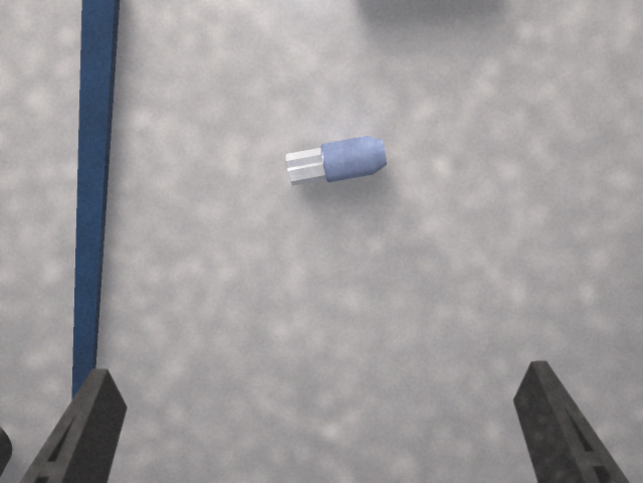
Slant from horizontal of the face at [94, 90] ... 0 deg
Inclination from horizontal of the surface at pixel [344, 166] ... 1 deg
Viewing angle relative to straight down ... 35 deg
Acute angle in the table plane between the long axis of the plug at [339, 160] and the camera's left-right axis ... 11 deg
